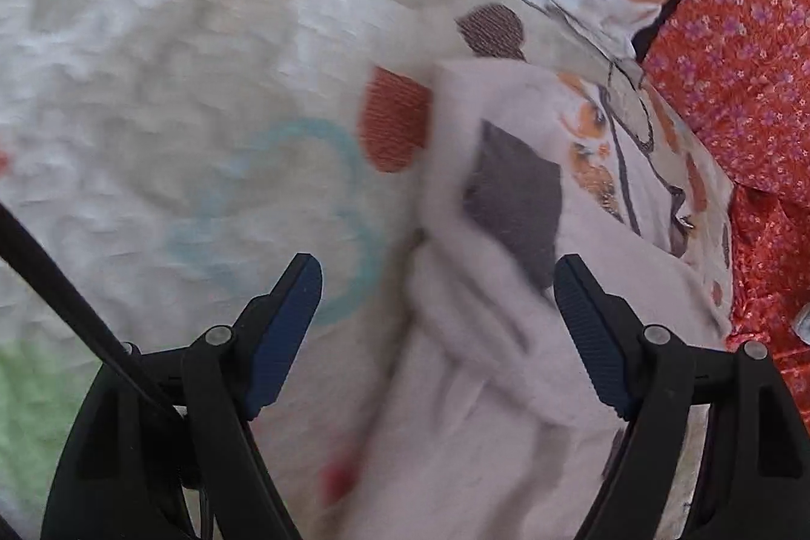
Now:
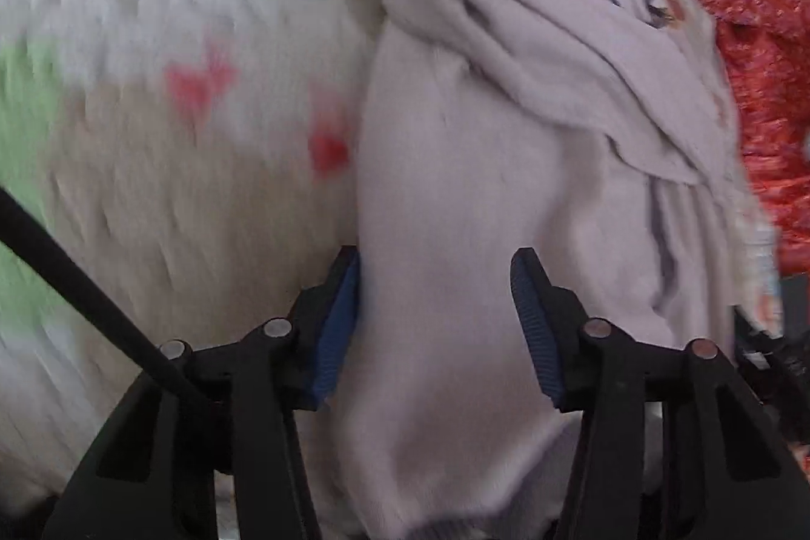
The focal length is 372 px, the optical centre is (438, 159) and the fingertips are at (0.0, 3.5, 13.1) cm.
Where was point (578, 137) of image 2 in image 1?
[558, 433]
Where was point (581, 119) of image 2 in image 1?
[569, 417]
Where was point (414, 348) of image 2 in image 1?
out of view
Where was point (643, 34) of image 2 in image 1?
[656, 267]
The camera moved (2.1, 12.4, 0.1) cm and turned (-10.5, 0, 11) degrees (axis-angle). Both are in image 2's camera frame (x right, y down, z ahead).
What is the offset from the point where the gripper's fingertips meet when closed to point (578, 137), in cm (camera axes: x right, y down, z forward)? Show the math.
In image 1: (558, 433)
Lens distortion: too large to triangulate
Depth by eye: about 19.2 cm
Right of the camera: about 7.6 cm
Down from the camera: about -1.1 cm
Offset = (right, down, depth) - fingertips = (7.6, -1.1, 19.2) - (0.0, 3.5, 13.1) = (7.6, -4.6, 6.1) cm
Between the fingers? no
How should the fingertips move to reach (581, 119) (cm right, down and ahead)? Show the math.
In image 1: (569, 417)
Lens distortion: too large to triangulate
Depth by eye: about 19.1 cm
Right of the camera: about 7.8 cm
Down from the camera: about -2.2 cm
Offset = (right, down, depth) - fingertips = (7.8, -2.2, 19.1) - (0.0, 3.5, 13.1) = (7.8, -5.7, 6.0) cm
Between the fingers? no
